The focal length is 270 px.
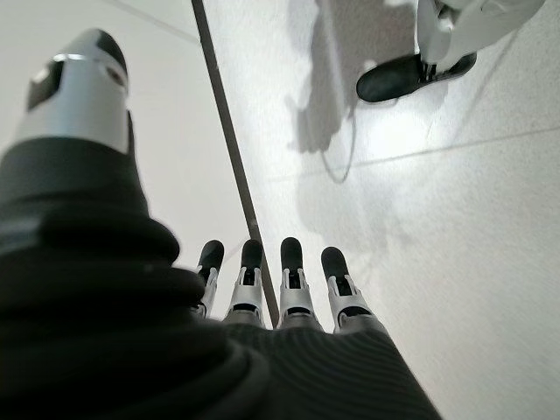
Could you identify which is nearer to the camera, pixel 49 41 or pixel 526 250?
pixel 49 41

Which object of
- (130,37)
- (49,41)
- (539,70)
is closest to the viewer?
(49,41)

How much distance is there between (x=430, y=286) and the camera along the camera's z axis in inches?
24.58

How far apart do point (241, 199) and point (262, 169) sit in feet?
0.338

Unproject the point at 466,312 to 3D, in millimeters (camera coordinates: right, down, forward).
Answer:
(444, 258, 617)

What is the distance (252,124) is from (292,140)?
0.337ft

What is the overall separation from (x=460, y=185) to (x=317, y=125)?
30.5 cm

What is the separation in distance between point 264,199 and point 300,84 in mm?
276

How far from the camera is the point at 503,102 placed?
0.507m

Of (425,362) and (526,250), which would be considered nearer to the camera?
(526,250)

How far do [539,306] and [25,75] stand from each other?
900 millimetres

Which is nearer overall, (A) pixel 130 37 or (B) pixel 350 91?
(A) pixel 130 37

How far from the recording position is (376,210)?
2.015ft

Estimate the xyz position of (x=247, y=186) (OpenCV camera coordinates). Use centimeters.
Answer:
(-3.5, -1.8, 65.9)

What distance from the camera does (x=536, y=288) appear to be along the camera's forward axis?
22.44 inches

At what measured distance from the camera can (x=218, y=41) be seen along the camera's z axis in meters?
0.625

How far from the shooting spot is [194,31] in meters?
0.516

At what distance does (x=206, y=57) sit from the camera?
21.39 inches

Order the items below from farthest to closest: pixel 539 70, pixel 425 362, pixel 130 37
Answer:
pixel 425 362
pixel 539 70
pixel 130 37

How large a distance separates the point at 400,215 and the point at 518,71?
12.43 inches

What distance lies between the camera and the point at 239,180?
2.000 ft

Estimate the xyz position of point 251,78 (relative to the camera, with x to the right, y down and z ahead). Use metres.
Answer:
(-0.023, -0.259, 0.623)

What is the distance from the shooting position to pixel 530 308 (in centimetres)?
58.2
